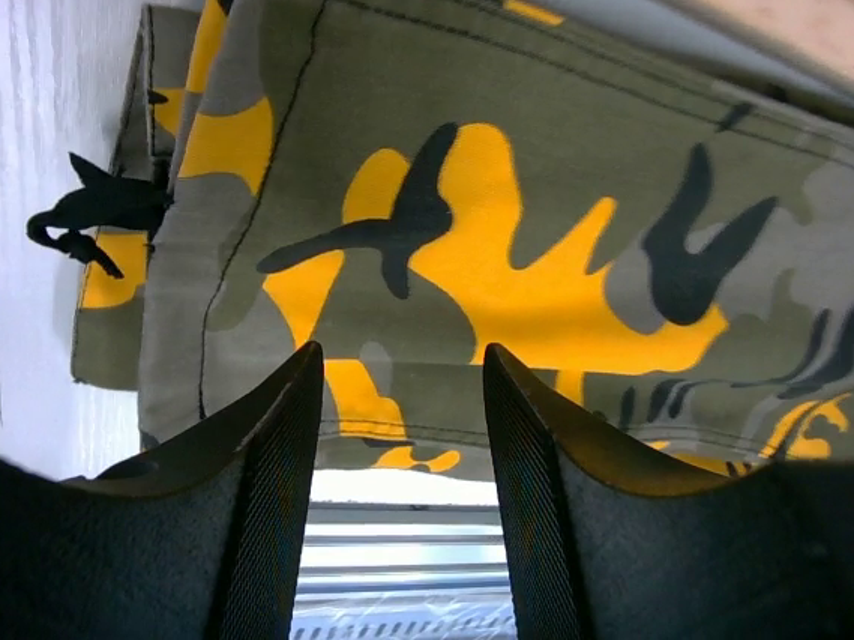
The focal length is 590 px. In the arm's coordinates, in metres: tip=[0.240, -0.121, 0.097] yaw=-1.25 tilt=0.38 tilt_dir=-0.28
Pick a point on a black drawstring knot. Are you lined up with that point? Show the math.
Black drawstring knot: at (90, 212)
Spot straight below the gripper: (367, 258)
Error right in the image ~ -0.082 m
Error up in the image ~ 0.018 m
Image right, in the arm's axes = (cos(yaw), sin(yaw)) = (cos(-1.25), sin(-1.25)) = (0.315, -0.949)
Image up, in the arm's axes = (-sin(yaw), cos(yaw)) = (0.949, 0.315)
Move = error right * image right + error up * image up = -0.082 * (0.315, -0.949) + 0.018 * (0.949, 0.315) = (-0.009, 0.083) m
Target = tip + move = (0.240, -0.121) + (-0.009, 0.083) = (0.231, -0.038) m
Distance to move = sqrt((-0.009)**2 + 0.083**2) = 0.083 m
Lined up (within 0.02 m)? 0.083 >= 0.02, so no
